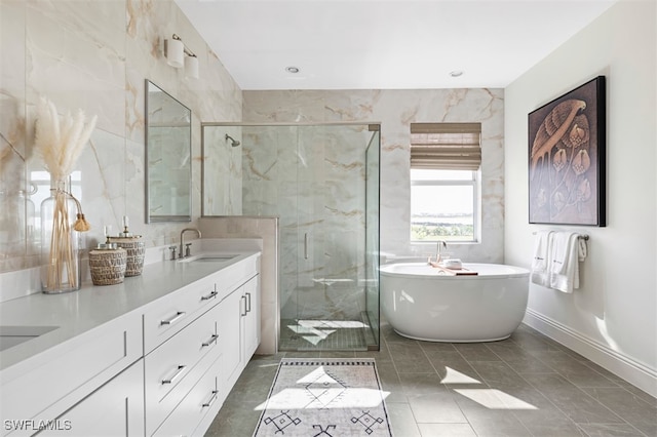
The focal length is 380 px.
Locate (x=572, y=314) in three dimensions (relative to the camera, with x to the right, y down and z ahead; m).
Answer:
(2.05, 0.81, 3.22)

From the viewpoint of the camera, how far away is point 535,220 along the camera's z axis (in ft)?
12.2

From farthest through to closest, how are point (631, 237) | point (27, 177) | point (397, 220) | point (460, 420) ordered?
point (397, 220), point (631, 237), point (460, 420), point (27, 177)

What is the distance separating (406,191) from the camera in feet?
14.6

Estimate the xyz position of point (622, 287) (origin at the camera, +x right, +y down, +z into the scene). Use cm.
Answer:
(204, 48, 266)

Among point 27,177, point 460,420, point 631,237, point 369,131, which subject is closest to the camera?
point 27,177

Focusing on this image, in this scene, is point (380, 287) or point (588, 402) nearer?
point (588, 402)

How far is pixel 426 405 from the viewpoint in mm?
2270

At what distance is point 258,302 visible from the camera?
301cm

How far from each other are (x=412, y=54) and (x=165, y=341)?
3221 millimetres

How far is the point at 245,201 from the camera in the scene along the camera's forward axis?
3.42 metres

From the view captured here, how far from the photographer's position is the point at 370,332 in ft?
11.2

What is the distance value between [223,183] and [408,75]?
7.29 ft

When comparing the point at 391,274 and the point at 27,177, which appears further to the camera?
the point at 391,274

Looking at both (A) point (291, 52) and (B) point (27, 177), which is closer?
(B) point (27, 177)

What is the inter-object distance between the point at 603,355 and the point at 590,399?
647 mm

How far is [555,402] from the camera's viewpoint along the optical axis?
7.54 ft

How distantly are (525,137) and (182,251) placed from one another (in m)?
3.53

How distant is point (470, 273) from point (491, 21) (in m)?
2.08

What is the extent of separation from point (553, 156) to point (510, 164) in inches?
36.5

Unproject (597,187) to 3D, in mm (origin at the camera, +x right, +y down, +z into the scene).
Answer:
(1975, -229, 2811)

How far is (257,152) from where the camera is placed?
3400mm

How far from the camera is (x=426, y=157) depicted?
14.8 ft
